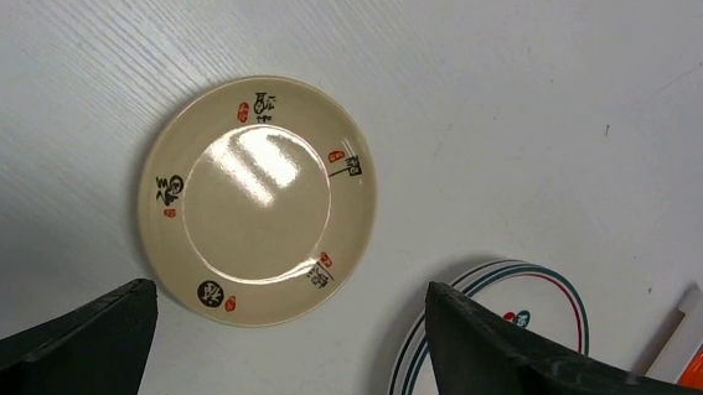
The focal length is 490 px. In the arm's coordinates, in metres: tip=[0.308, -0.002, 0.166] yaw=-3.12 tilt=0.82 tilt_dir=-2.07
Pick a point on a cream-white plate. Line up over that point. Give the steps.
Cream-white plate: at (258, 183)
Going straight down, the gripper lands at: (174, 220)
Offset right in the picture: about 0.051 m
Offset up in the picture: about 0.019 m
Picture right, in the arm's axes = (cos(yaw), sin(yaw)) = (cos(-3.12), sin(-3.12)) = (-1.000, -0.022)
Picture up, in the arm's axes = (-sin(yaw), cos(yaw)) = (0.022, -1.000)
Move = offset right * picture right + offset up * picture up = 0.051 * (-1.000, -0.022) + 0.019 * (0.022, -1.000) = (-0.051, -0.020) m
Target = tip + move = (0.308, -0.002) + (-0.051, -0.020) = (0.257, -0.022) m
Distance to move = sqrt((-0.051)^2 + (-0.020)^2) = 0.055 m
Lined up to begin with (within 0.02 m)? 0.055 >= 0.02, so no
